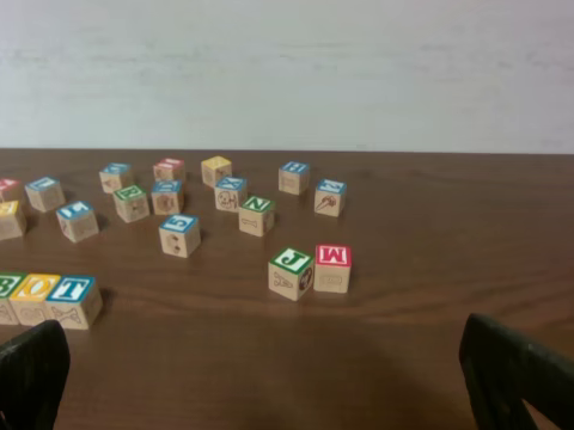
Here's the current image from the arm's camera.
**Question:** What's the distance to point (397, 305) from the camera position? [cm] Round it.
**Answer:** 34

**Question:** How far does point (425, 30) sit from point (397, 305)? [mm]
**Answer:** 389

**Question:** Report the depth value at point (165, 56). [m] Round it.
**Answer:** 0.54

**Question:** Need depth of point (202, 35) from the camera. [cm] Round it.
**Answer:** 53

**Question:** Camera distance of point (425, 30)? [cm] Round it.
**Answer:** 53

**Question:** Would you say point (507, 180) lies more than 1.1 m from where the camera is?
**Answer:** no

